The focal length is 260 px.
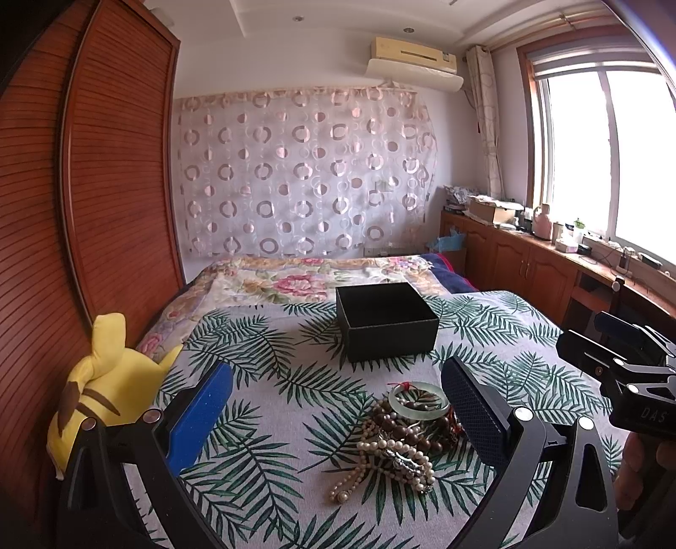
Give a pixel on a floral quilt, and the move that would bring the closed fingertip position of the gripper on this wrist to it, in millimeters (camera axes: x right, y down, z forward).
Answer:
[295, 278], offset (-219, -82, 1211)

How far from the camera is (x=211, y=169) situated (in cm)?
181.5

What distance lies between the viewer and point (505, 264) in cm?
148.0

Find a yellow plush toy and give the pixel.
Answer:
(101,388)

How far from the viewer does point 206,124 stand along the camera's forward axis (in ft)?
5.41

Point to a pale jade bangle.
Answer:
(418, 401)

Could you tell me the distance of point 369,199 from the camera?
6.973 feet

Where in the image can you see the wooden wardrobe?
(110, 190)

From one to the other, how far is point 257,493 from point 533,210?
218.0 centimetres

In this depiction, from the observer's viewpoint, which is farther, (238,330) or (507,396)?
(238,330)

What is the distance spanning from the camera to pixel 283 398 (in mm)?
281

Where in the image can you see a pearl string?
[392,457]

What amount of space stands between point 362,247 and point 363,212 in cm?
31.5

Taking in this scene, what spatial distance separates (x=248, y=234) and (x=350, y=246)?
0.89 m

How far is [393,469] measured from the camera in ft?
0.64

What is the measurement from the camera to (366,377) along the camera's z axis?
312 mm

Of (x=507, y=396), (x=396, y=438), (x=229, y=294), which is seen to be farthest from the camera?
(x=229, y=294)

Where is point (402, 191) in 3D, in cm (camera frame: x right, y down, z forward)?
(56.3, -83.2, 210.8)

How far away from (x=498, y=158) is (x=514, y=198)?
38.6cm

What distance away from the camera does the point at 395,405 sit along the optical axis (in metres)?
0.24

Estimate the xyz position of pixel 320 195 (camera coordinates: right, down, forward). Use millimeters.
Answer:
(-146, -764, 2056)

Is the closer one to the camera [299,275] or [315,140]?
[299,275]
